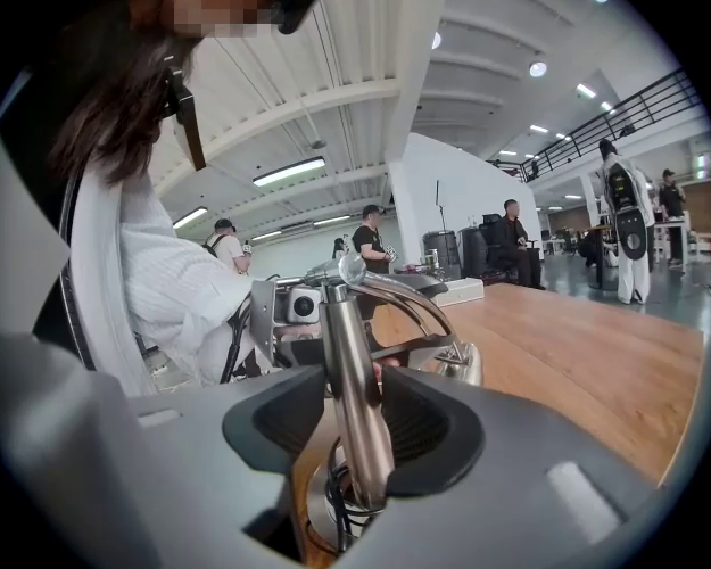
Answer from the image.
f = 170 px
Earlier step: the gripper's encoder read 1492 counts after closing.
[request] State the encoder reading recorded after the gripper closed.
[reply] 1492 counts
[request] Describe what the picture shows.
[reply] A fisheye view past grey and black gripper parts and a metal rod shows a wooden tabletop, someone in a white ribbed top close by on the left, and several people standing or sitting in a large hall with a white beamed ceiling.
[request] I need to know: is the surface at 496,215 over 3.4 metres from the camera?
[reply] no
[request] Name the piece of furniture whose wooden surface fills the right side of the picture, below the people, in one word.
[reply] Table
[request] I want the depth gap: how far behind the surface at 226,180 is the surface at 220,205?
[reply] ~0.77 metres
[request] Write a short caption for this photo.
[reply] A gripper's-eye view of a busy, white-walled workshop with several people in it.
